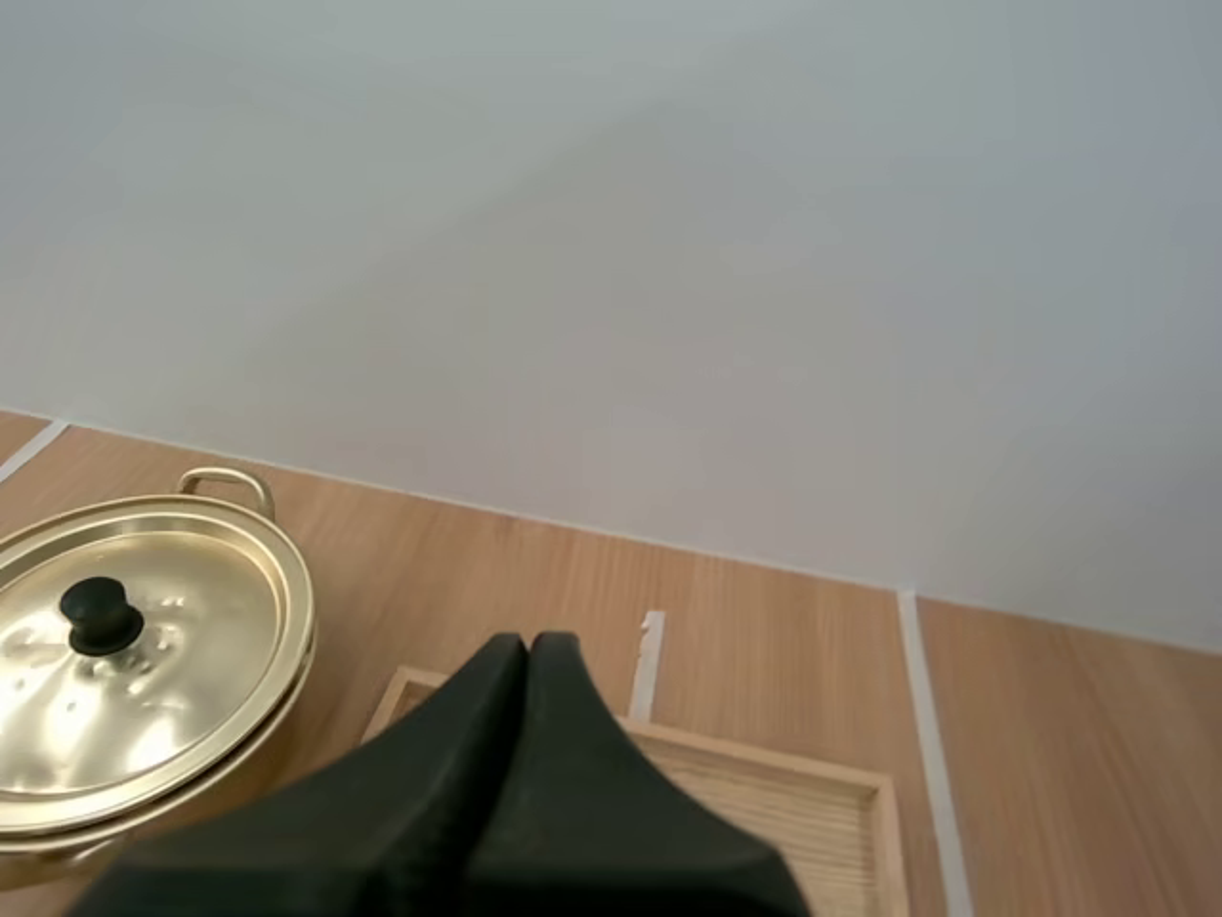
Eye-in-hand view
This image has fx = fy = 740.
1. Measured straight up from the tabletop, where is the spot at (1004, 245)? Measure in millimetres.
roughly 241 mm
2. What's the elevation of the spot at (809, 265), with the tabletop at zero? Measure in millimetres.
roughly 215 mm
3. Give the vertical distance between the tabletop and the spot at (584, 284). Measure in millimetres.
roughly 183 mm
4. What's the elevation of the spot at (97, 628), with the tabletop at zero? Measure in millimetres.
roughly 94 mm
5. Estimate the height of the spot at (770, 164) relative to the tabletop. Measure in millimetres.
roughly 260 mm
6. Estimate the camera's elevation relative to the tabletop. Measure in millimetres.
roughly 366 mm
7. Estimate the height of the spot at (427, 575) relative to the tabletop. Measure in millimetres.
roughly 0 mm
